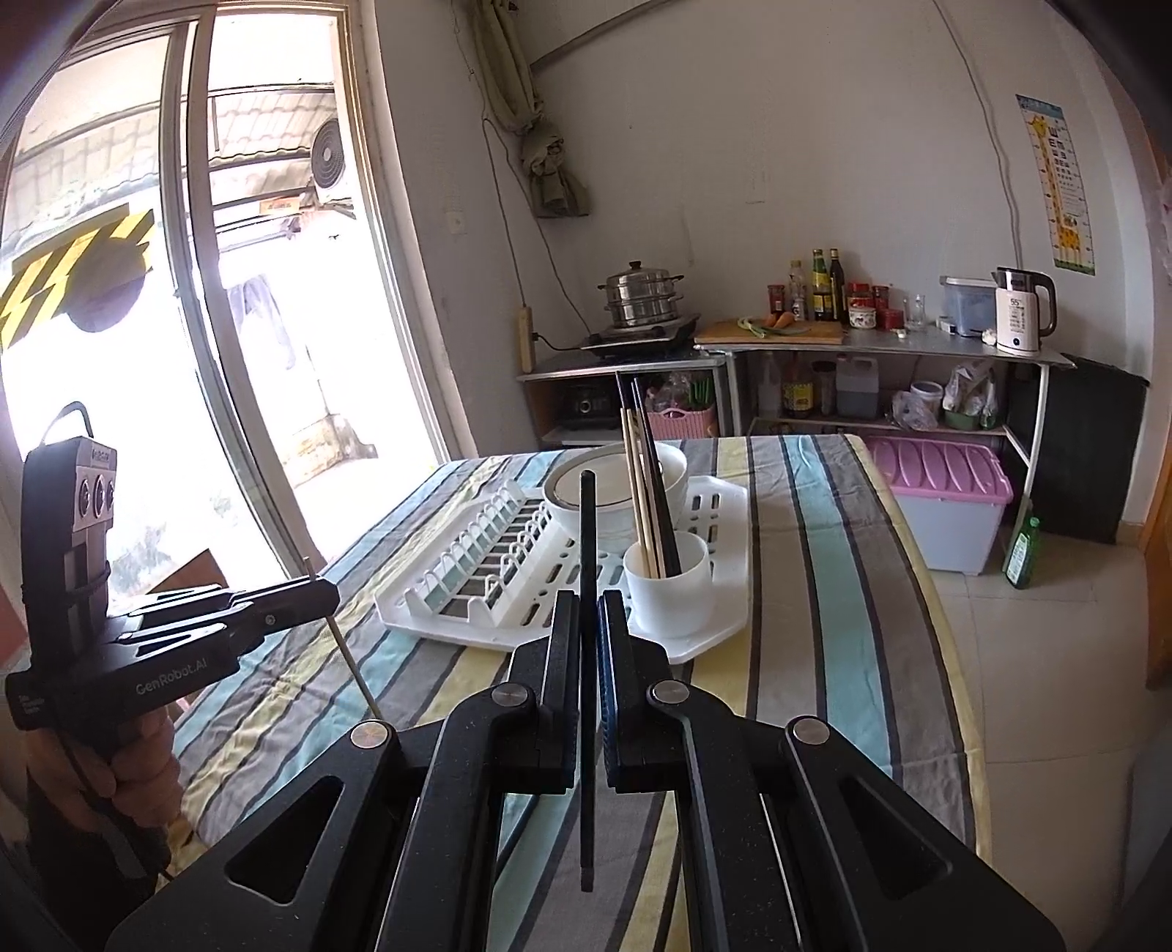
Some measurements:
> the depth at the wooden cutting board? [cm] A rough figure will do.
I'd say 108 centimetres.
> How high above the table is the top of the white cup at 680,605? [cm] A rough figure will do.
It reaches 7 centimetres.
